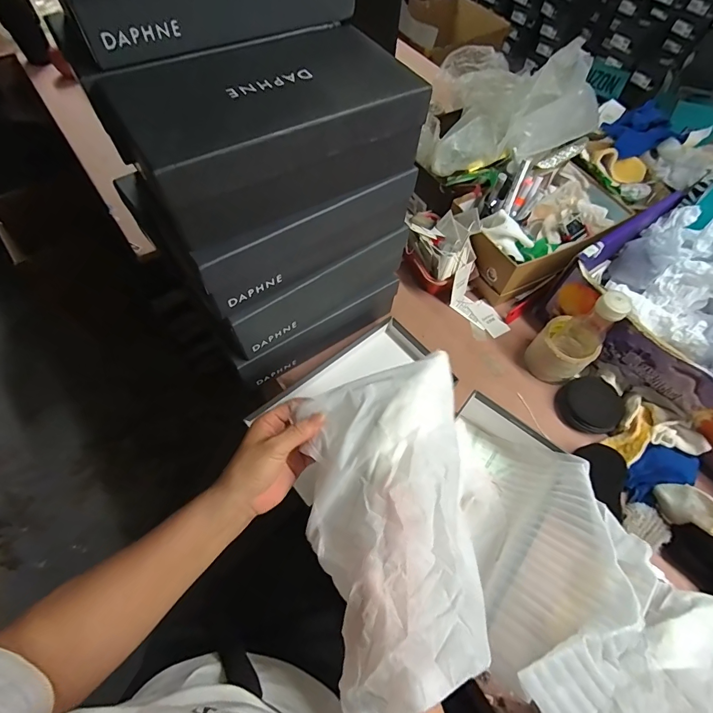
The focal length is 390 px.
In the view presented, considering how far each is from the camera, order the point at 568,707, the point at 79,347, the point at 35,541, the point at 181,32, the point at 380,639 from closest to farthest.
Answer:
the point at 380,639 < the point at 568,707 < the point at 181,32 < the point at 35,541 < the point at 79,347

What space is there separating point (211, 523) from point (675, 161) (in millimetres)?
1054

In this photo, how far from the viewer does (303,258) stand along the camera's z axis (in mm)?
481

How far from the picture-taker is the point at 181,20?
38.8cm

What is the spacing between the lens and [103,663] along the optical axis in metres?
0.32

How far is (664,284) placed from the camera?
2.029 feet

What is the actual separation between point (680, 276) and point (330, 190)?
570mm

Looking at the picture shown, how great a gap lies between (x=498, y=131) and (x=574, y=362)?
1.484ft

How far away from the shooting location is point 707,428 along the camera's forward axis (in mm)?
560

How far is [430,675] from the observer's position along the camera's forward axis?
289mm

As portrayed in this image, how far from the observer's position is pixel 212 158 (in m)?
0.34

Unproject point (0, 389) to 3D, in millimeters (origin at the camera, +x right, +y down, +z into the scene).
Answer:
(-1214, 114, 1316)

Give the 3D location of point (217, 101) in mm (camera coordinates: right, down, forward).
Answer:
(-134, -246, 372)

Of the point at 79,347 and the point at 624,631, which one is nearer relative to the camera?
the point at 624,631

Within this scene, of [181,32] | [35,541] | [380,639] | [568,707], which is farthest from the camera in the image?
[35,541]

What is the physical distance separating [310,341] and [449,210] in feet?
1.18

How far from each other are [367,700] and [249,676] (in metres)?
0.15

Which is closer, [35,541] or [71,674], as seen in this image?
[71,674]

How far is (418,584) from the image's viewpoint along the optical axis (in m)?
0.32

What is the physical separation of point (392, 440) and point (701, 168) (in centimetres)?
90.0

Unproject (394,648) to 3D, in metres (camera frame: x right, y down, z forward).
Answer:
(0.029, 0.220, 0.290)

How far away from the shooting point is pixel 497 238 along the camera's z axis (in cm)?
68.7
